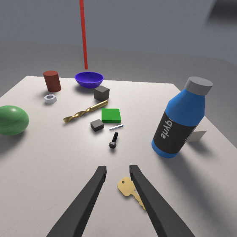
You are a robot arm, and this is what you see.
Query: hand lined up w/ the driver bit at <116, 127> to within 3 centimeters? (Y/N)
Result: N
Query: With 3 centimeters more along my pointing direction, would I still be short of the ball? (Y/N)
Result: Y
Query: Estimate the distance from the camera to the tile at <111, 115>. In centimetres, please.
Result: Roughly 29.9 centimeters.
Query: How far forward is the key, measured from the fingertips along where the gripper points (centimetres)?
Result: 2.7 centimeters forward.
